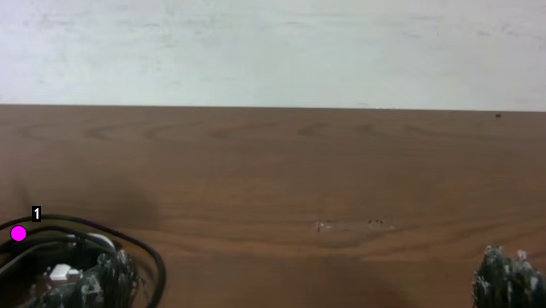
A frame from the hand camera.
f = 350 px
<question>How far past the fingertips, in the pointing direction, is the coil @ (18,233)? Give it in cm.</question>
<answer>21.0</answer>
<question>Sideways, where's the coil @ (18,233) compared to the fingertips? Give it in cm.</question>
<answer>27.7 to the left</answer>
